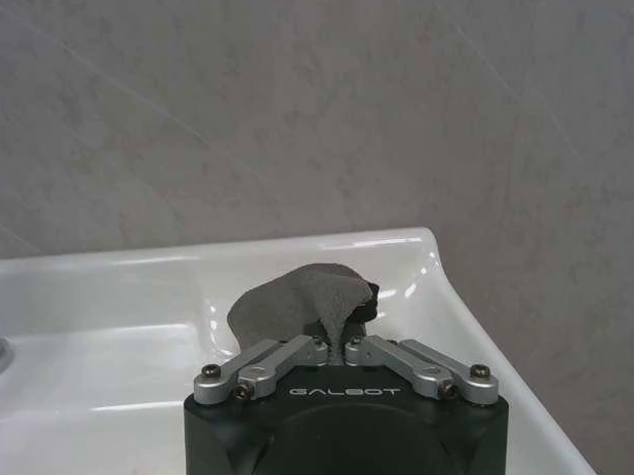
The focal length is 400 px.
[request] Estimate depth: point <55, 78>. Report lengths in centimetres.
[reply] I'd estimate 30.0 cm.
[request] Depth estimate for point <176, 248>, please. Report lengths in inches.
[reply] 14.2 in from the camera.
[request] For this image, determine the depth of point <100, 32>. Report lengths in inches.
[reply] Its depth is about 11.5 in.
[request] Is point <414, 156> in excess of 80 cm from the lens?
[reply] no
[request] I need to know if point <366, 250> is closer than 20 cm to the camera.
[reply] no
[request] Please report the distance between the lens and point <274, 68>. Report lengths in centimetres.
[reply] The depth is 31.7 cm.
